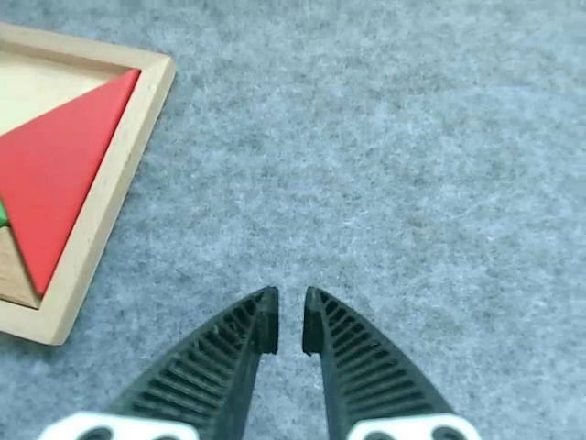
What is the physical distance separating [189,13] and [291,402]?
173 millimetres

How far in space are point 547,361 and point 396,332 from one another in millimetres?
52

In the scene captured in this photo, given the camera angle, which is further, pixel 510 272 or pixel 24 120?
pixel 24 120

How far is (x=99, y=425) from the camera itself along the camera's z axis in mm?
75

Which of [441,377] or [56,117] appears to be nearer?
[441,377]

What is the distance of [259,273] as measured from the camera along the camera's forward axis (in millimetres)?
155

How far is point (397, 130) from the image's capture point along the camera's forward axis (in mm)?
170

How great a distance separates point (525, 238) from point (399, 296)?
0.052 metres

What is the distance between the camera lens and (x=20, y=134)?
0.165 meters

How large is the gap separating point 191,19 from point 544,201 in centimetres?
17.0

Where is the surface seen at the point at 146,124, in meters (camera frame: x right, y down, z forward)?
(-0.064, -0.039, 0.168)

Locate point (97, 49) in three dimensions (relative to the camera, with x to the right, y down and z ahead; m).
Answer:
(-0.088, -0.073, 0.177)

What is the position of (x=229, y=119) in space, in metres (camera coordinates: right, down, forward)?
(-0.031, -0.043, 0.175)

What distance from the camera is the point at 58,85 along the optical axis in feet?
0.588

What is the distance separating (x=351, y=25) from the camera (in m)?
0.187

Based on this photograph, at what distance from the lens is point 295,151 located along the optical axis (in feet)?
0.555

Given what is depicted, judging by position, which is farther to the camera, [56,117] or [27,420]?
[56,117]

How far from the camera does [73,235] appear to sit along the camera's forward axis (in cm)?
15.3

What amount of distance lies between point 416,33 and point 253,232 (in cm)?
11.5

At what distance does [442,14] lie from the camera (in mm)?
187

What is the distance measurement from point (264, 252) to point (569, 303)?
0.112m
